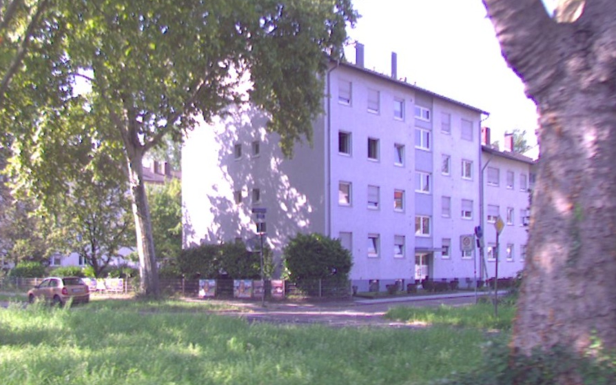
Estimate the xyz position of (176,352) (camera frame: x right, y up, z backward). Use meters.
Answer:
(-1.89, -2.23, -9.60)

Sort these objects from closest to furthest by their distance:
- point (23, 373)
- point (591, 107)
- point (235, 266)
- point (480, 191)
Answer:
point (591, 107) → point (23, 373) → point (235, 266) → point (480, 191)

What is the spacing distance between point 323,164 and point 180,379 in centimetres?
3045

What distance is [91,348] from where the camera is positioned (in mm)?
10341

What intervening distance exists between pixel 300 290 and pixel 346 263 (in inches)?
103

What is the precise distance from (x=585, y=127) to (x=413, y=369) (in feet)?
12.7

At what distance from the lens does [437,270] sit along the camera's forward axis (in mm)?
45991

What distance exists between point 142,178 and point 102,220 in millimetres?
11151

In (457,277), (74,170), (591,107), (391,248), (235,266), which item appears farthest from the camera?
(457,277)

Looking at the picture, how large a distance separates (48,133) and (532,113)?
3158cm

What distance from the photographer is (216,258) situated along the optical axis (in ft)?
116

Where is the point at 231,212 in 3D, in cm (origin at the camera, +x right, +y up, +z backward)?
(-472, -118, -4192)

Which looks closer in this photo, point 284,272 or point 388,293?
point 388,293

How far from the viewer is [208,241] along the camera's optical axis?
43110 mm

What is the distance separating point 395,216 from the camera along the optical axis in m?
42.6

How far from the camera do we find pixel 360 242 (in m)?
39.5

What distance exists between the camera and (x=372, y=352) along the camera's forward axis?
882cm

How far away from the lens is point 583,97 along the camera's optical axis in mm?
4861

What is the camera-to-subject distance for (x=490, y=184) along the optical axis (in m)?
53.0

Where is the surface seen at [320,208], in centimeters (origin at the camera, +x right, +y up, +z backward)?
(62, -90, -3741)

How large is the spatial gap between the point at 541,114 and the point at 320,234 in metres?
32.3

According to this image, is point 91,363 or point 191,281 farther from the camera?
point 191,281

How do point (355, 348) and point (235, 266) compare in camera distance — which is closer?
point (355, 348)
